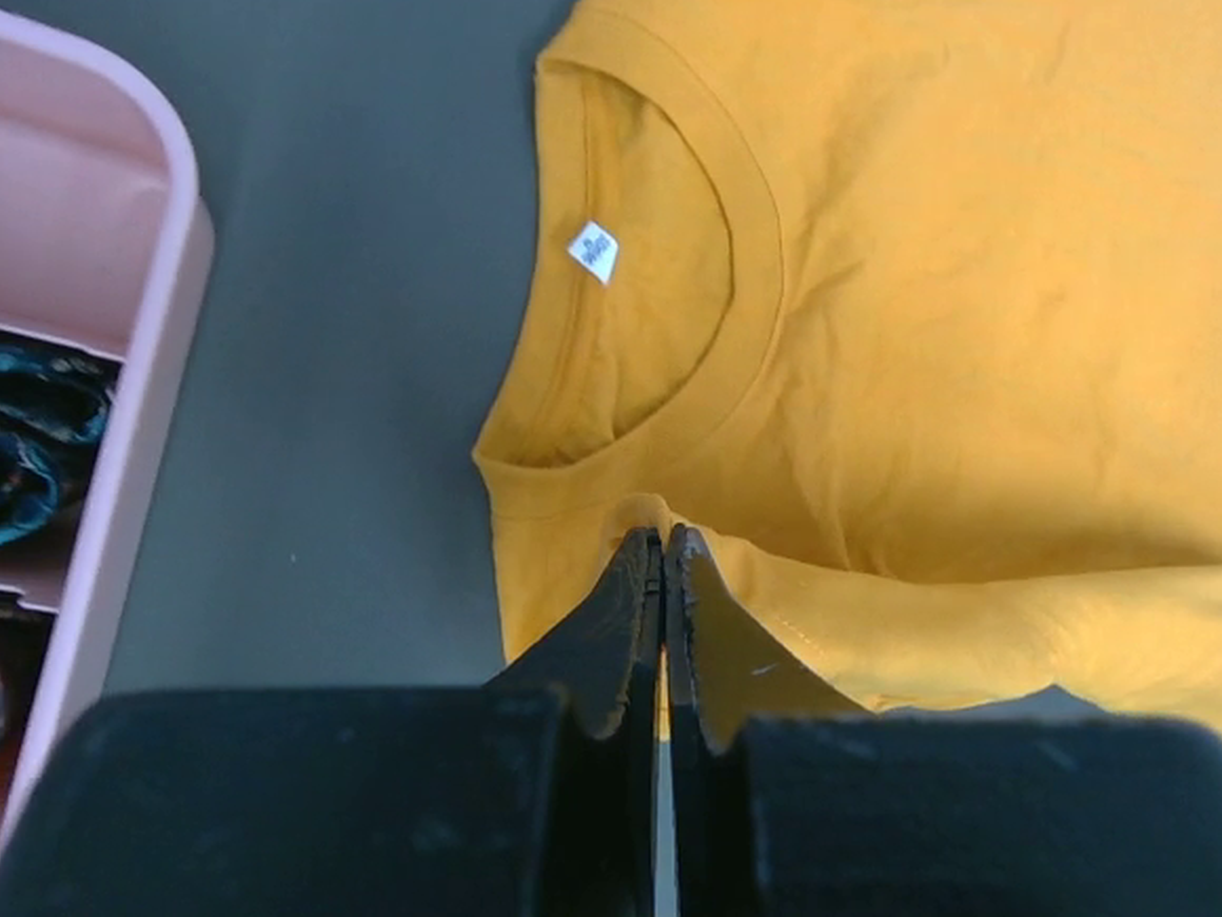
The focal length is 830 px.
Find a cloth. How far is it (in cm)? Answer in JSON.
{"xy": [43, 397], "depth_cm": 20.1}
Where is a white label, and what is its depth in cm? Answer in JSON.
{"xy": [595, 249], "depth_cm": 27.7}
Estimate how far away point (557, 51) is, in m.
0.27
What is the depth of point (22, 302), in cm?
23.4
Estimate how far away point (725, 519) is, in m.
0.31
